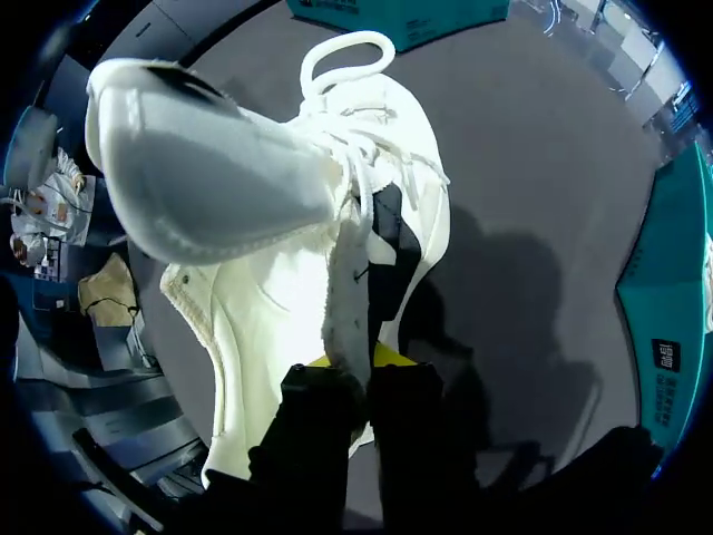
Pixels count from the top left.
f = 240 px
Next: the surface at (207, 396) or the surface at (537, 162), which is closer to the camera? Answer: surface at (537, 162)
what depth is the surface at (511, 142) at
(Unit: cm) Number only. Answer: 19.6
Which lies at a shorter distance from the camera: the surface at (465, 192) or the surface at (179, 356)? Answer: surface at (465, 192)
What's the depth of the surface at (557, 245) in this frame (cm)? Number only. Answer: 17.5
